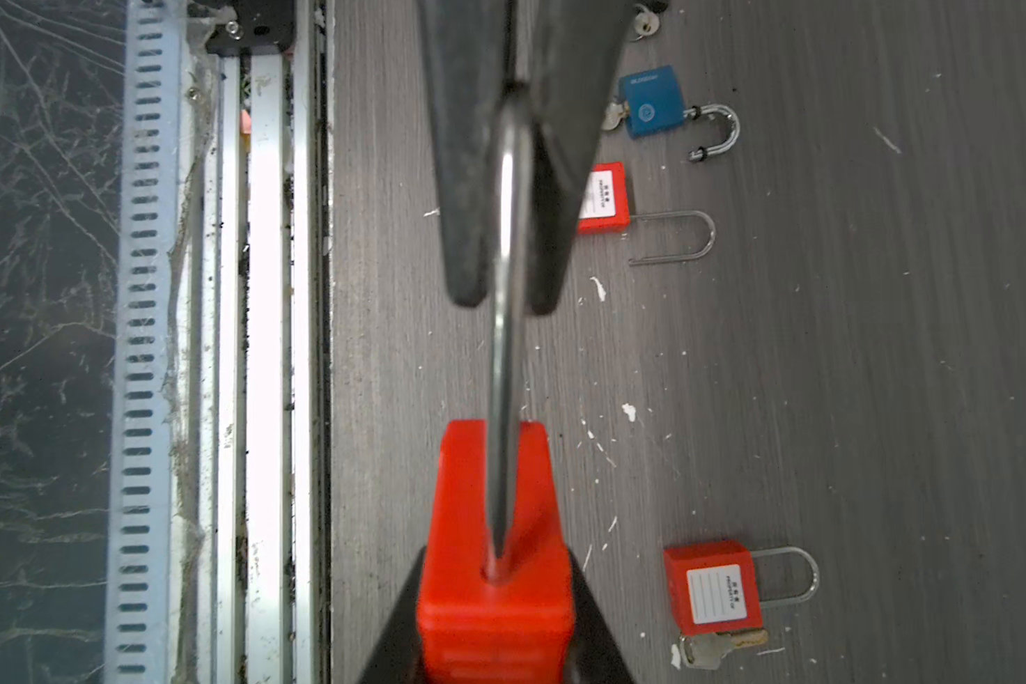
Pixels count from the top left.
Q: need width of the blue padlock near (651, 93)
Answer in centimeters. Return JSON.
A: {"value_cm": 3.6}
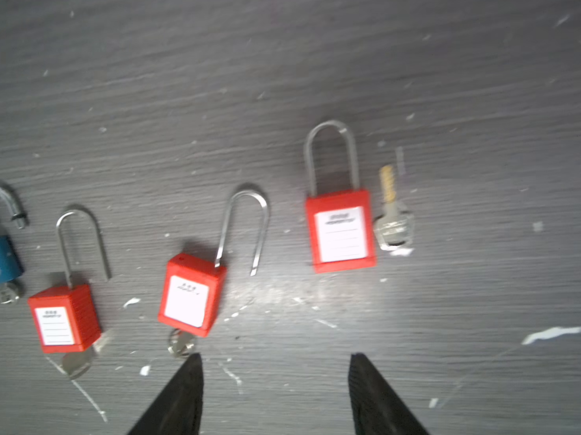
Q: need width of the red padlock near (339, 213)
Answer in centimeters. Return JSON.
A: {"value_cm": 3.7}
